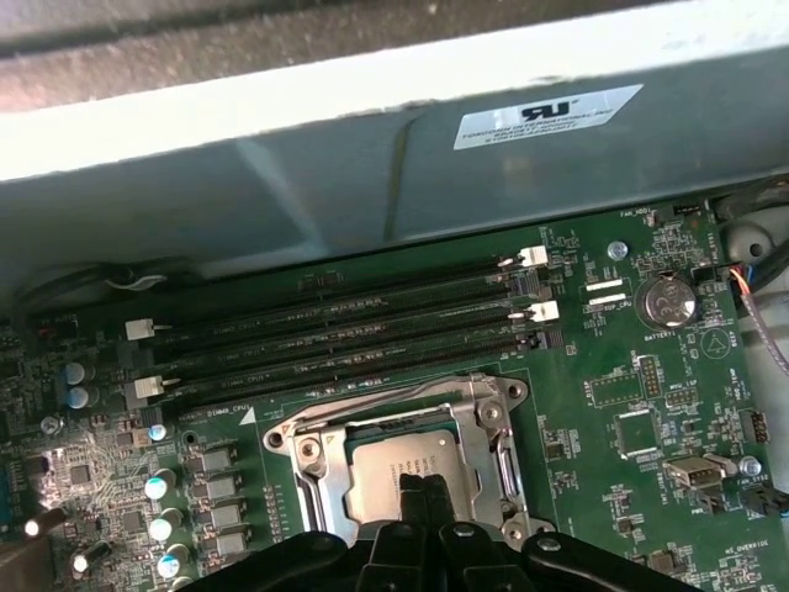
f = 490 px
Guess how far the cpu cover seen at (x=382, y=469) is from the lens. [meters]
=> 0.179 m.
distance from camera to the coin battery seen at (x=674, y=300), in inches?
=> 7.4 in or so.
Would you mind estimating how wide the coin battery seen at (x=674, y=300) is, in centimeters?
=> Something like 2.3 cm.
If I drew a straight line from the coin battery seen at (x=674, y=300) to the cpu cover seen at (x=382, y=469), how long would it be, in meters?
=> Around 0.130 m, point to point.
